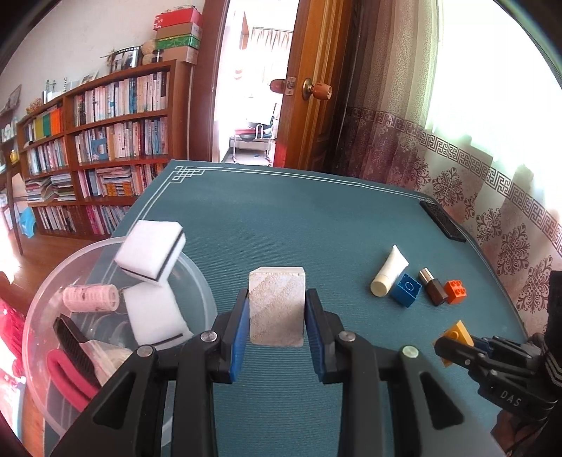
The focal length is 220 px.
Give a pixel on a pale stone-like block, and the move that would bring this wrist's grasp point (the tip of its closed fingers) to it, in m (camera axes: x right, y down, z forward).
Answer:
(276, 305), offset (0.000, 0.000, -0.018)

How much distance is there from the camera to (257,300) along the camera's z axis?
11.3 cm

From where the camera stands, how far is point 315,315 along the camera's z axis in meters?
0.095

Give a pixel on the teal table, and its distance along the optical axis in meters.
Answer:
(281, 211), 0.351 meters

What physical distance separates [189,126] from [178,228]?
45.18 inches

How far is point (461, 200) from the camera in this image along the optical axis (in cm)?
49.7

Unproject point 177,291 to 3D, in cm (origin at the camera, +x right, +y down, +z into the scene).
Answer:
(-9.8, 5.0, 19.2)

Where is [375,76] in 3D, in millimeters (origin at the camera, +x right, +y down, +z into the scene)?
(369, -616, 569)

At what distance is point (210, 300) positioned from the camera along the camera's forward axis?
0.166m

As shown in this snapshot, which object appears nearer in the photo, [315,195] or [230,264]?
[230,264]

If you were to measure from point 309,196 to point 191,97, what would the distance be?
3.391ft

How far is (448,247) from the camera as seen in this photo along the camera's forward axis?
35.3 cm

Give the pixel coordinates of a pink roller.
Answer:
(92, 297)

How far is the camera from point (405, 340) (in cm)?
19.1

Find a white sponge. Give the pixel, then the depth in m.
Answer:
(151, 251), 0.166 m

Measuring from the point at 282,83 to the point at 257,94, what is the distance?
3.800 meters

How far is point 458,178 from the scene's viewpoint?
0.499m

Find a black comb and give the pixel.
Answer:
[74,346]

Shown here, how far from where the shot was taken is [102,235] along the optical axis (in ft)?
3.943

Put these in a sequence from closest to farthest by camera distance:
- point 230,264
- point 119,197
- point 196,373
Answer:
1. point 196,373
2. point 230,264
3. point 119,197

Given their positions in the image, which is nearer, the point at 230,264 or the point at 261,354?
the point at 261,354

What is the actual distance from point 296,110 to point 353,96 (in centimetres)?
46.8
